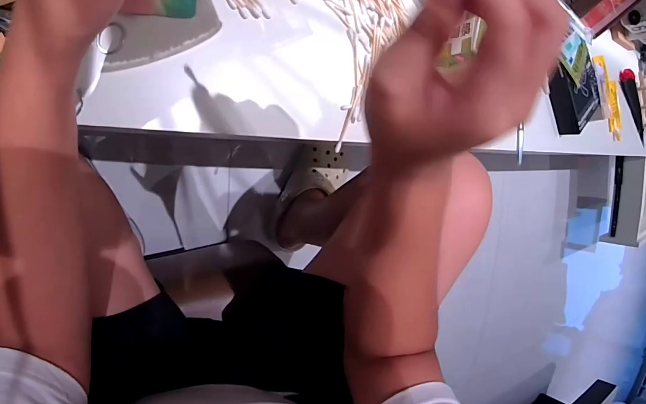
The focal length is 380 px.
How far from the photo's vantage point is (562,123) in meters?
0.52

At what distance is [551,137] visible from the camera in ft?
1.78

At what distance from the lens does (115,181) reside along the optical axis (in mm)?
590

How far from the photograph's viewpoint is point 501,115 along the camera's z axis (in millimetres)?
126

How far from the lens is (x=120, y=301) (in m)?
0.27

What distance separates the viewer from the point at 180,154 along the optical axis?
104.1 cm

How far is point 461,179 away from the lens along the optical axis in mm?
333

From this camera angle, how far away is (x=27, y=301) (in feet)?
0.53

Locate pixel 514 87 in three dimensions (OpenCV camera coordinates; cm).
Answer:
(6.9, -3.7, 11.9)

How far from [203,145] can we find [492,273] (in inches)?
37.23

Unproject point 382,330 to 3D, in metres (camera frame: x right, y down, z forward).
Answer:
(0.046, 0.098, 0.274)

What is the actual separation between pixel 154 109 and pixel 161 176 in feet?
1.22

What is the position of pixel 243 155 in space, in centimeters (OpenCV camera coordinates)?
(-23.2, -13.5, 109.7)

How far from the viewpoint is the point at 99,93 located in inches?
10.60
